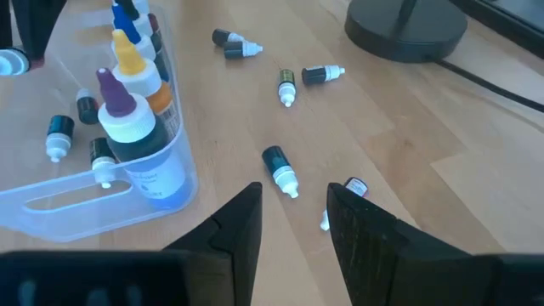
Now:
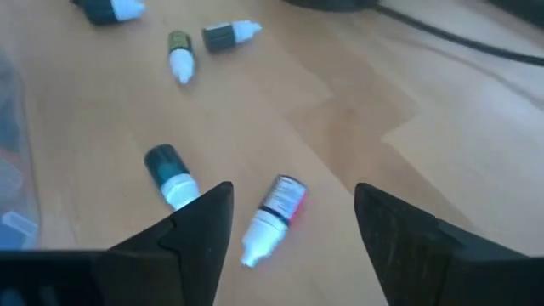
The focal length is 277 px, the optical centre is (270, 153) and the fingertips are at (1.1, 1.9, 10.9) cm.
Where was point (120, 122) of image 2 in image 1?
[244, 128]
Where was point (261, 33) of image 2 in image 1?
[344, 75]
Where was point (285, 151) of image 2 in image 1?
[355, 162]
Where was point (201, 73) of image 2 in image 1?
[298, 100]
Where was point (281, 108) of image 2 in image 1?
[355, 132]
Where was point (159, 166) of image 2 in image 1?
[273, 158]
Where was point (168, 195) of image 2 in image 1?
[277, 178]
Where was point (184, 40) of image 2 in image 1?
[291, 76]
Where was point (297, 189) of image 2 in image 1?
[362, 188]
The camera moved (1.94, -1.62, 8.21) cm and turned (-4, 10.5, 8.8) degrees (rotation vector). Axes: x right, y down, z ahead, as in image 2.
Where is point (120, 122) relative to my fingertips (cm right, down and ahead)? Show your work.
In image 1: (244, 128)
Lens distortion: small
Corrected for the turn = (244, 128) rotated by (4, -10.5, -8.8) degrees = (186, 116)
Parallax in x = 186 − 120 = 66 px
Pixels from centre = 186 − 270 = -84 px
Depth = (focal length × move right − pixels from centre × move ahead) / parallax = (277 × 1.94 − (-84) × 8.21) / 66 = (537.38 − (-689.64)) / 66 = 1227.02 / 66 = 18.6 cm
Right of the camera = (x − centre x) × depth / focal length = (120 − 270) × 18.6 / 277 = -10.1 cm
Down from the camera = (y − centre y) × depth / focal length = (122 − 153) × 18.6 / 277 = -2.1 cm
Offset = (right, down, depth) − fingertips = (-10.1, -2.1, 18.6) − (1.1, 1.9, 10.9) = (-11.2, -4.0, 7.7) cm
Would the fingertips close on that exact spot? no
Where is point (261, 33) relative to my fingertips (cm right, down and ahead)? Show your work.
In image 1: (344, 75)
Lens distortion: small
Corrected for the turn = (344, 75) rotated by (4, -10.5, -8.8) degrees = (279, 50)
Parallax in x = 279 − 261 = 18 px
Pixels from centre = 279 − 270 = 9 px
Depth = (focal length × move right − pixels from centre × move ahead) / parallax = (277 × 1.94 − 9 × 8.21) / 18 = (537.38 − 73.89) / 18 = 463.49 / 18 = 25.7 cm
Right of the camera = (x − centre x) × depth / focal length = (261 − 270) × 25.7 / 277 = -0.8 cm
Down from the camera = (y − centre y) × depth / focal length = (33 − 153) × 25.7 / 277 = -11.1 cm
Offset = (right, down, depth) − fingertips = (-0.8, -11.1, 25.7) − (1.1, 1.9, 10.9) = (-1.9, -13.0, 14.8) cm
Would the fingertips close on that exact spot? no
